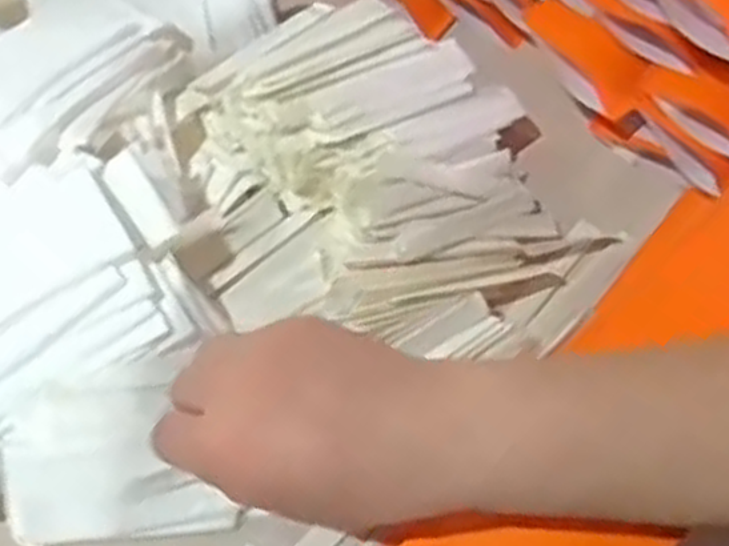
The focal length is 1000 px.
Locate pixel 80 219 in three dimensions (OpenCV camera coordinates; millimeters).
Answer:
(-124, -23, 433)

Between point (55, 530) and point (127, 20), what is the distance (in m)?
0.247

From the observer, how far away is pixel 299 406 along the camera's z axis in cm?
35.9

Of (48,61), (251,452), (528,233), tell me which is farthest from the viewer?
(528,233)

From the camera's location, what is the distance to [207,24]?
52.4cm

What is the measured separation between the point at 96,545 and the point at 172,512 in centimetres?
3.8

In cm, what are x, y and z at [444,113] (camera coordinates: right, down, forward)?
(4.0, -7.9, 51.1)

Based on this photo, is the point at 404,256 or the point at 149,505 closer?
the point at 149,505

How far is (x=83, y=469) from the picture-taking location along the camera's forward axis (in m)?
0.429

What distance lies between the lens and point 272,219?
50.5 cm

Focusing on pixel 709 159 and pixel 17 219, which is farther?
pixel 709 159

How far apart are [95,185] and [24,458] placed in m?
0.123

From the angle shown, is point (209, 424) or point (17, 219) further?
point (17, 219)

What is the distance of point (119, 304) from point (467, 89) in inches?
8.55

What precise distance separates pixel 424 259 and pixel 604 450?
0.561 ft

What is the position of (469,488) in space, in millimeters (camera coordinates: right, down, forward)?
(37, 77, 356)

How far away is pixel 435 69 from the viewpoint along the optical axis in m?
0.518

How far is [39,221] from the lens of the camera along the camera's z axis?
0.434 metres

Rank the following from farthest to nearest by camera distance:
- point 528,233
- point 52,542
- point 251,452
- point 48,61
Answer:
point 528,233 > point 48,61 > point 52,542 > point 251,452

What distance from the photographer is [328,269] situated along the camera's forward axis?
0.477 m

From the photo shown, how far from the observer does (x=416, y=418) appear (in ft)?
1.159

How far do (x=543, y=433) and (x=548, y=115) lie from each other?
0.866ft

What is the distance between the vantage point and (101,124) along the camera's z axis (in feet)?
1.516
